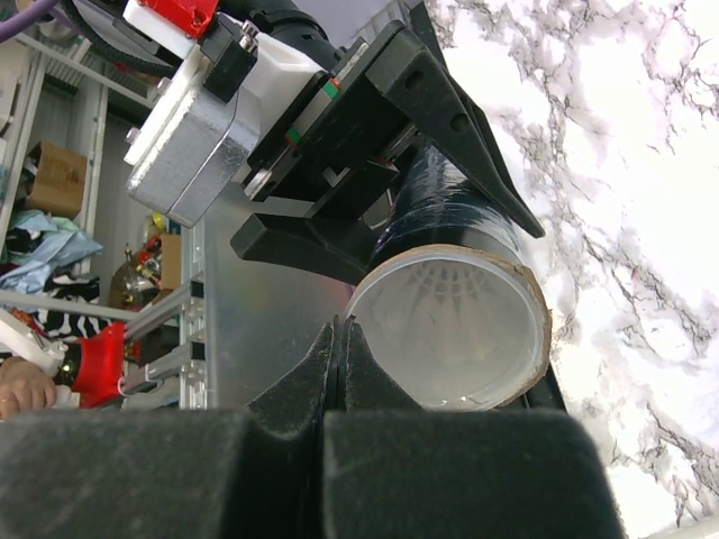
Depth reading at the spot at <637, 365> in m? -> That's 0.35 meters.
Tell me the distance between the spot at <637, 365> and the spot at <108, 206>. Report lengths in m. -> roughly 2.45 meters
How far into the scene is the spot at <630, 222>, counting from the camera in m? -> That's 0.38 meters.
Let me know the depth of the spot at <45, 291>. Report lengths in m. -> I'd say 1.70 meters.
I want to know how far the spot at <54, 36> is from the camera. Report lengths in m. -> 2.10 meters or so.
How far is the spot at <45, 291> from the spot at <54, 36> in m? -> Just about 1.30 meters.
